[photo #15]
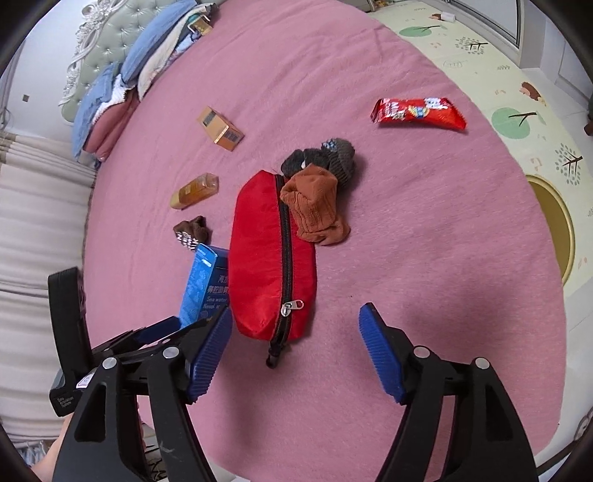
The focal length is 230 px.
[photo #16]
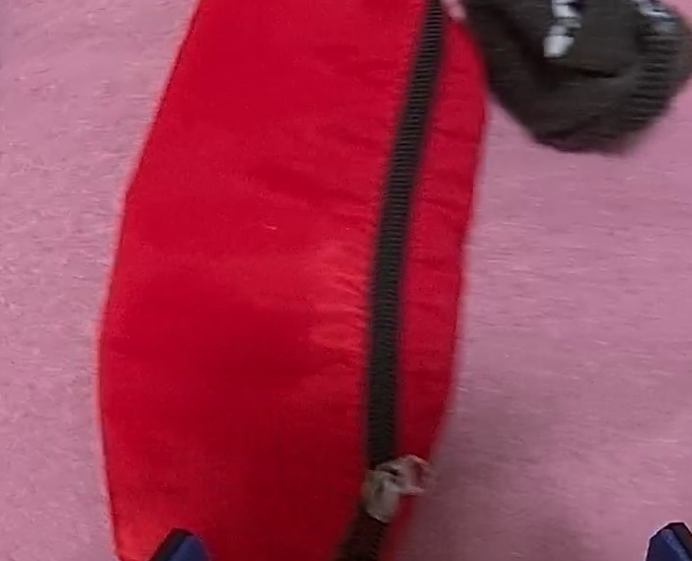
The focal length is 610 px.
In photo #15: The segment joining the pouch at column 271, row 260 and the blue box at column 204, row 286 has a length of 8.9 cm.
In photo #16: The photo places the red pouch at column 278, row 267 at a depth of 14.7 cm.
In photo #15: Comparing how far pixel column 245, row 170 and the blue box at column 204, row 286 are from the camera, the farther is pixel column 245, row 170.
